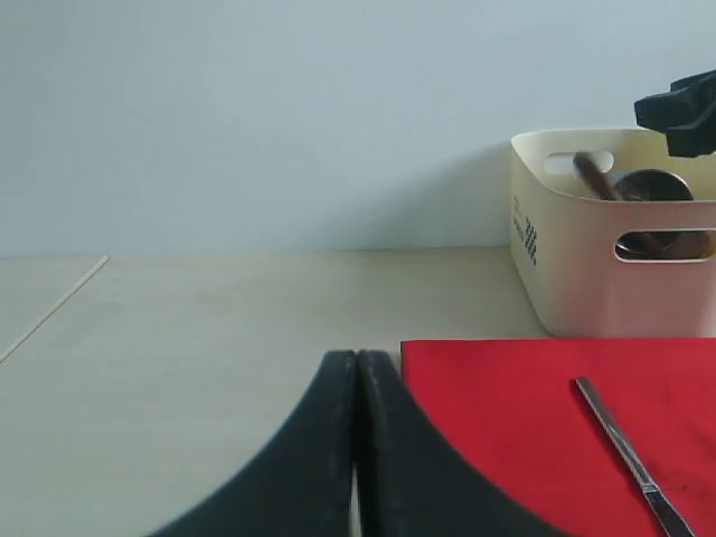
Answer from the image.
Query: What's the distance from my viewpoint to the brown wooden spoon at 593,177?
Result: The depth is 22.8in.
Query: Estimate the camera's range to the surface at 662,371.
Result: Around 17.7in.
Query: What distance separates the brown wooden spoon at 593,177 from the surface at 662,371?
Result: Approximately 8.5in.
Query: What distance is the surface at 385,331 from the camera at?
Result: Roughly 21.1in from the viewpoint.
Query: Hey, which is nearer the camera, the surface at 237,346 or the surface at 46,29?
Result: The surface at 237,346, I think.
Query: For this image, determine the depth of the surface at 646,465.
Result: The camera is 14.2in from the surface at 646,465.
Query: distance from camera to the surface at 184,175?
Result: That's 26.7in.
